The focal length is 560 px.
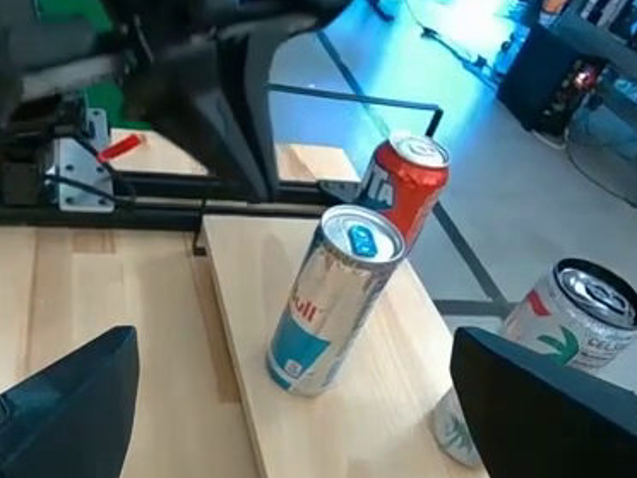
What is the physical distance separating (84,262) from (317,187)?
0.284 meters

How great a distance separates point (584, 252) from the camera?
2.472 m

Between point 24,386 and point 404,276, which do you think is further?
point 404,276

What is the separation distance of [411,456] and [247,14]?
0.985 ft

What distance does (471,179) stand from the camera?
269.5cm

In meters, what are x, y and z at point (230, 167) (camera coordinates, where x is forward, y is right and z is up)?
(0.257, -0.041, 0.033)

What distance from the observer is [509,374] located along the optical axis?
0.090m

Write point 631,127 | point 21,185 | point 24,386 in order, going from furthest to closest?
1. point 631,127
2. point 21,185
3. point 24,386

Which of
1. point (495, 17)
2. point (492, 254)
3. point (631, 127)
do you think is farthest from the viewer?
point (495, 17)

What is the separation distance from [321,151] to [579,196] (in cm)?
247.3

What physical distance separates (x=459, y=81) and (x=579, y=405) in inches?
151.76

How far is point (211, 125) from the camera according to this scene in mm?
247

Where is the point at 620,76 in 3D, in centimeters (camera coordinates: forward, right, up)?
(327.0, 164.2, 88.9)

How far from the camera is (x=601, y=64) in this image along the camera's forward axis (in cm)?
314.0

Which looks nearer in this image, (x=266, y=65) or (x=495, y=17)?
(x=266, y=65)

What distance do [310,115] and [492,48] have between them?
185.7 cm

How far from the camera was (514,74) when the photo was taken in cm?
345.2

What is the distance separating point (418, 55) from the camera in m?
3.869

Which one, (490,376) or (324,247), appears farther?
(324,247)

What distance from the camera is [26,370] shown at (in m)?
0.387

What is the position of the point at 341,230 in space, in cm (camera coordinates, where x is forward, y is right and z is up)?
(33.6, 1.3, 0.5)

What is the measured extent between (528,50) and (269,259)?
3.310 metres

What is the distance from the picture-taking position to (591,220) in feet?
8.942
